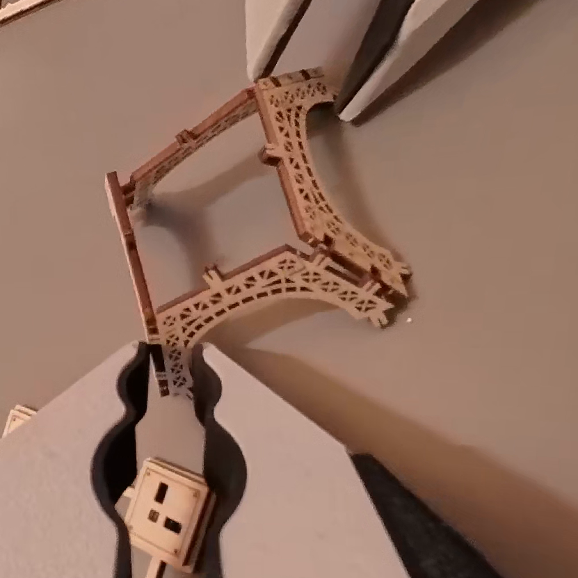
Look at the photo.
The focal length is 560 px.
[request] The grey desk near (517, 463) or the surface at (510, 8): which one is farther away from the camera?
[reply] The surface at (510, 8)
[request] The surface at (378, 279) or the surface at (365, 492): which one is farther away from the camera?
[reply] The surface at (378, 279)
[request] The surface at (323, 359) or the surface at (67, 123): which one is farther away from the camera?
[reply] The surface at (67, 123)
